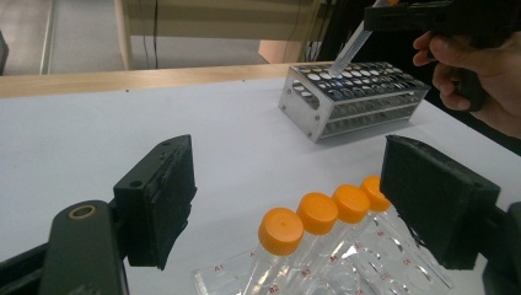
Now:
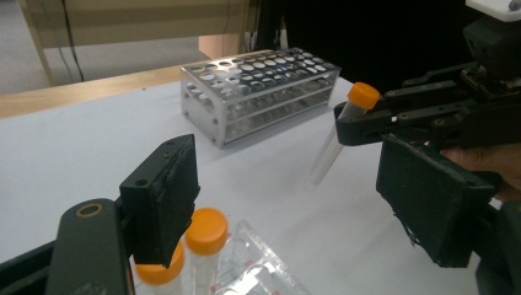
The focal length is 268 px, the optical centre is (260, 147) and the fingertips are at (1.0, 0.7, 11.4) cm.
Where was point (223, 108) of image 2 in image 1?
[330, 107]
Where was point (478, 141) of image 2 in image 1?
out of view
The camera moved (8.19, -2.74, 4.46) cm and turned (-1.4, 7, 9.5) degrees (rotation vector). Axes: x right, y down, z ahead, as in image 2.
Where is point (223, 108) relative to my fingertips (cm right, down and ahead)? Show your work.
Match in image 1: (330, 107)
Lens distortion: small
Corrected for the turn = (330, 107) rotated by (1.4, -7, -9.5) degrees = (288, 93)
Parallax in x = 288 - 223 = 65 px
Pixels from centre = 288 - 260 = 28 px
Depth = (focal length * move right - pixels from centre * move ahead) / parallax = (268 * 8.19 - 28 * 4.46) / 65 = (2194.92 - 124.88) / 65 = 2070.04 / 65 = 31.8 cm
Right of the camera = (x - centre x) * depth / focal length = (223 - 260) * 31.8 / 268 = -4.4 cm
Down from the camera = (y - centre y) * depth / focal length = (108 - 147) * 31.8 / 268 = -4.6 cm
From the fingertips = (right, down, depth) - fingertips = (-4.4, -4.6, 31.8) - (1.0, 0.7, 11.4) = (-5.4, -5.3, 20.4) cm
Would the fingertips close on that exact spot? no
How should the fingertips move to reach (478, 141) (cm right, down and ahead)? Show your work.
Match in image 1: out of view, so can't triangulate
Estimated depth ≈ 17.2 cm
Right of the camera ≈ 14.2 cm
Down from the camera ≈ -0.4 cm
From the fingertips = (right, down, depth) - fingertips = (14.2, -0.4, 17.2) - (1.0, 0.7, 11.4) = (13.2, -1.1, 5.8) cm
Would the fingertips close on that exact spot? no
